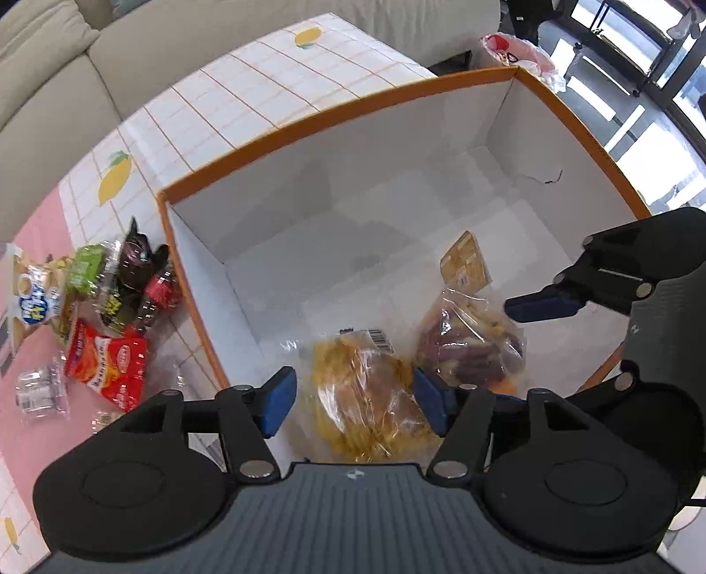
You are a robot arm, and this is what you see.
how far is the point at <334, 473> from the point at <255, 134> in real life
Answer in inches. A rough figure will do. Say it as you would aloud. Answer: thirteen inches
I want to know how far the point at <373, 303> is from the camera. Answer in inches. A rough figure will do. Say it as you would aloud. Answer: ten inches
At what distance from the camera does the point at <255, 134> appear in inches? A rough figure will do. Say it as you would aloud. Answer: twelve inches
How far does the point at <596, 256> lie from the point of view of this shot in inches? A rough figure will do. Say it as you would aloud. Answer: five inches
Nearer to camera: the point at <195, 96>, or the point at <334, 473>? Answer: the point at <334, 473>
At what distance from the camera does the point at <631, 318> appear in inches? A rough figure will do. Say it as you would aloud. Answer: three inches
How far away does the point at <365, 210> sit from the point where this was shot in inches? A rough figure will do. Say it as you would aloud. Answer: eleven inches
